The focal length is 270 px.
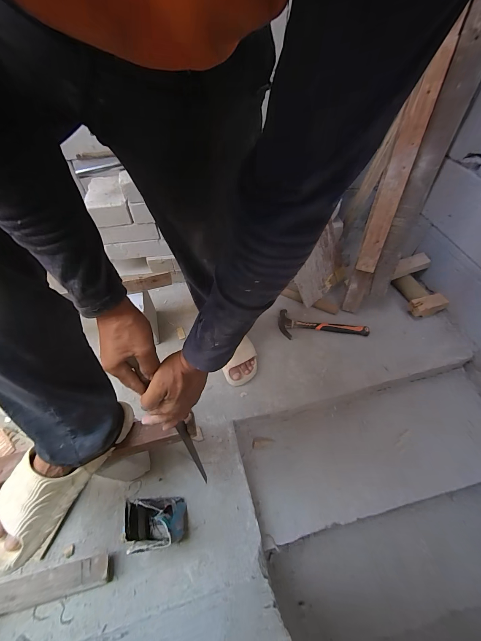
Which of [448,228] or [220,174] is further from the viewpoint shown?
[448,228]

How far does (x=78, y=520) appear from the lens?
68.4cm

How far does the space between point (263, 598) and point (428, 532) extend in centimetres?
62.9

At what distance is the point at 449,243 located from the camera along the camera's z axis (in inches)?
39.61

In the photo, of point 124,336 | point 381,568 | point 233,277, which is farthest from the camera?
point 381,568

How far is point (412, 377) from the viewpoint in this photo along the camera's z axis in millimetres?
1014

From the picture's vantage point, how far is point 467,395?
0.941 meters

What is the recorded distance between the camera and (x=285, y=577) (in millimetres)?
811

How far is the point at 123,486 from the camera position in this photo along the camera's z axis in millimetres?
732

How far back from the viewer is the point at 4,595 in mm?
577

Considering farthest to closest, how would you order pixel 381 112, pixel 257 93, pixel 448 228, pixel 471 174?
pixel 448 228 → pixel 471 174 → pixel 257 93 → pixel 381 112

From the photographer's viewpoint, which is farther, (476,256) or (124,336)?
(476,256)

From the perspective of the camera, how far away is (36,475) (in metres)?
0.438

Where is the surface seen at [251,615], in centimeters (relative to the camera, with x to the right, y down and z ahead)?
(2.3, 62.3, 56.1)

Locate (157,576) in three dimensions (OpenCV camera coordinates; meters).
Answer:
(-0.194, 0.595, 0.619)

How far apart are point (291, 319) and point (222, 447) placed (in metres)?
0.530

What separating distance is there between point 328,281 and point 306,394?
0.469 metres

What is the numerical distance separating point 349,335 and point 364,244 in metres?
0.333

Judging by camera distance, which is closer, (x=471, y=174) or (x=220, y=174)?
(x=220, y=174)

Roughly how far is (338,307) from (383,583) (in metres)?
0.899

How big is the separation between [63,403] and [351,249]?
1.192 metres

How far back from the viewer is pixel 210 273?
1.985ft

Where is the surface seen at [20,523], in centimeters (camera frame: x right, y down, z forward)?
(-34.3, 31.6, 41.4)
